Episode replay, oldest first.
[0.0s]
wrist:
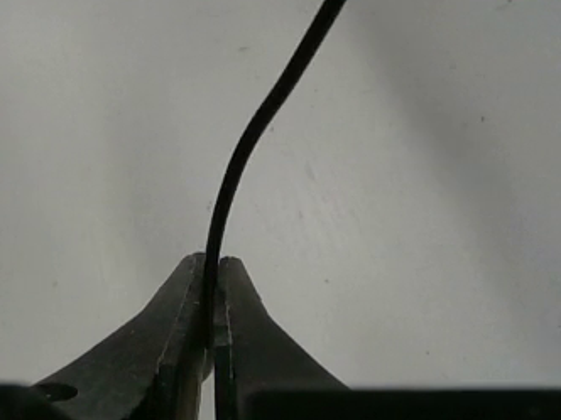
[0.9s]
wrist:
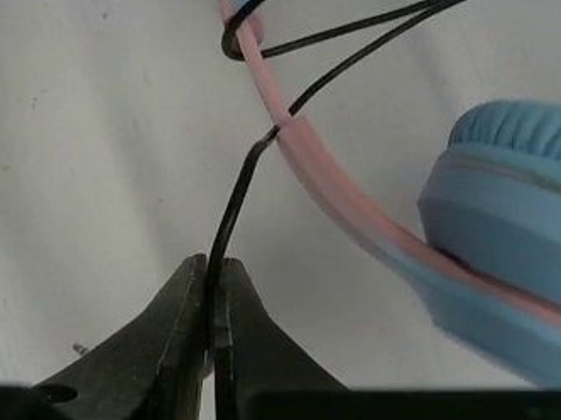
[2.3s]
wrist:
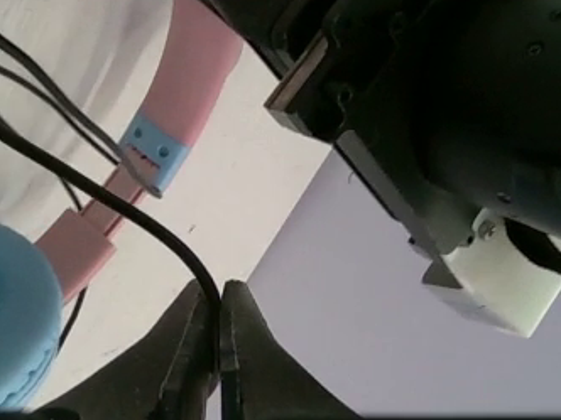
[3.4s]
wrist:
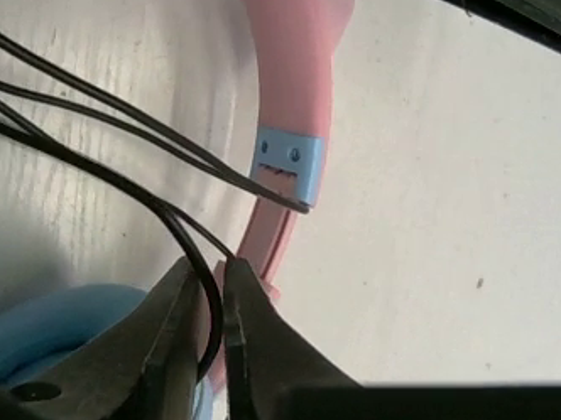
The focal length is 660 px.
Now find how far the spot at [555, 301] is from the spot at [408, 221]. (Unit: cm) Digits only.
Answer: 21
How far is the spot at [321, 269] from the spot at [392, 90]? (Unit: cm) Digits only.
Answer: 9
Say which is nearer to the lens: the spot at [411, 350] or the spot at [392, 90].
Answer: spot at [392, 90]
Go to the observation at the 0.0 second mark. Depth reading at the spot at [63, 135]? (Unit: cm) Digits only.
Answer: 38
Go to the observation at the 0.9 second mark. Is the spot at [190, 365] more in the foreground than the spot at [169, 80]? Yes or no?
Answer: Yes.
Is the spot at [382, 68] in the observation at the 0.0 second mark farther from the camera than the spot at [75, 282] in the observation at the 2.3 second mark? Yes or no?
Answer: Yes.
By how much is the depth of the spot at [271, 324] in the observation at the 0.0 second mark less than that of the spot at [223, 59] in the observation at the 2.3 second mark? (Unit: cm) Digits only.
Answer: 14
